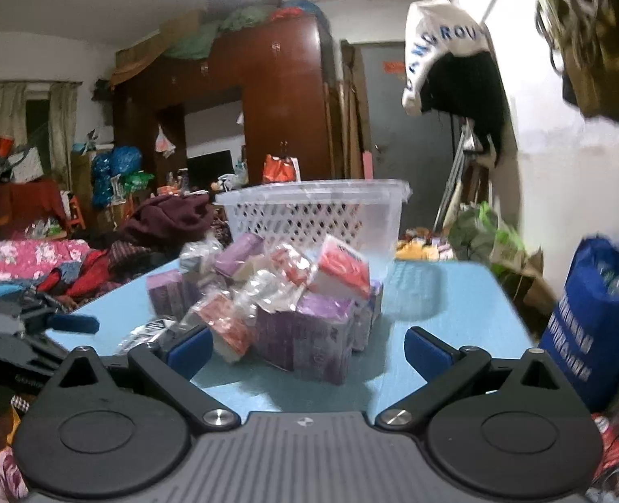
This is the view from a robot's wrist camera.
Less than 1 metre between the lens and pixel (230, 62)?
=> No
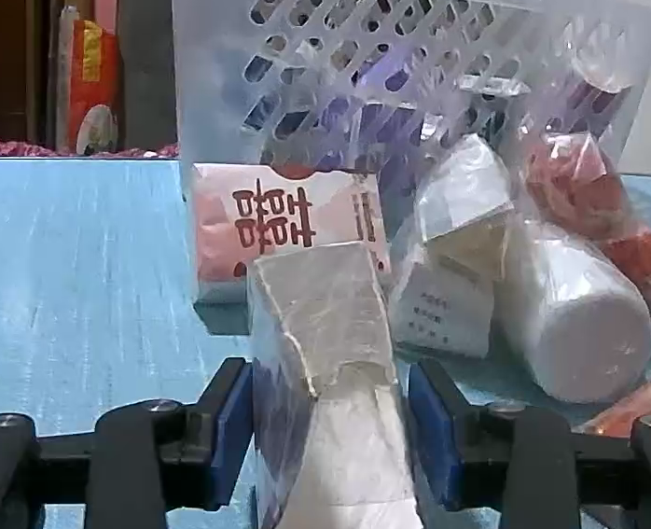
Less than 0.4 metres between the lens and pixel (353, 211)?
=> Yes
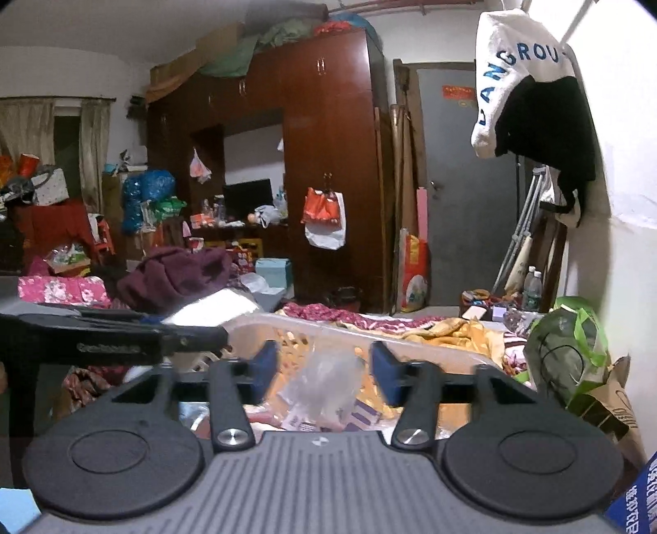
Less than 3 metres between the lens and pixel (301, 93)?
=> Yes
